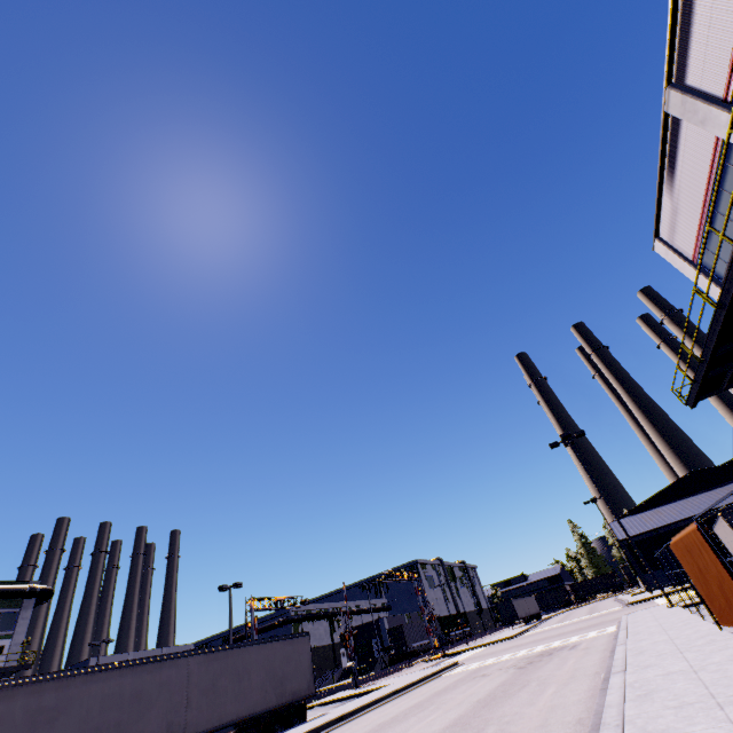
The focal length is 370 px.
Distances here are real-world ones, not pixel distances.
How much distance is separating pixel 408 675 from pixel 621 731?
2773cm

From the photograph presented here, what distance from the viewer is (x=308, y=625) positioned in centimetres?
5938

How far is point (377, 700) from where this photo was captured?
17656 millimetres

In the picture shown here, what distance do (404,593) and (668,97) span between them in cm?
8734

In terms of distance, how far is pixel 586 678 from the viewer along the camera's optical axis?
10.3m

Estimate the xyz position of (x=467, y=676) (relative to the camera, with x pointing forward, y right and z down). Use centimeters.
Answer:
(1858, 514, 1570)

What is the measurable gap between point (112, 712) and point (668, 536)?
57.0 metres

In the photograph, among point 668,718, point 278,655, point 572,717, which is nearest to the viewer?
point 668,718

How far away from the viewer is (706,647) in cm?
832

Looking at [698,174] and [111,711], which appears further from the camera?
[698,174]

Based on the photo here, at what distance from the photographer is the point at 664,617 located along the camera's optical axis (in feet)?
51.5

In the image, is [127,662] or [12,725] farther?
[127,662]

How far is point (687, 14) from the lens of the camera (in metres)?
11.4

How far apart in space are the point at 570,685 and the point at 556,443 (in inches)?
674

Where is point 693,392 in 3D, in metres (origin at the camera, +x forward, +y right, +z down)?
(17.20, 15.35, 1.21)

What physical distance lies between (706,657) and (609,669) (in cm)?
365

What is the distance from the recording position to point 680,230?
17281 mm

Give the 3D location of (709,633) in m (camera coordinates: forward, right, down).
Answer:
(9.70, 9.07, 7.07)

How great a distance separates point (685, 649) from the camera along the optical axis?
8695 mm

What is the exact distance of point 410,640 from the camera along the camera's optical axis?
49812 millimetres

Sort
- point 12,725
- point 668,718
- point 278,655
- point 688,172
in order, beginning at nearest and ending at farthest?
point 668,718, point 12,725, point 688,172, point 278,655

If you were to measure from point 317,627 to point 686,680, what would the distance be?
67.7 m

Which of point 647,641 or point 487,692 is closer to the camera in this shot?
point 647,641
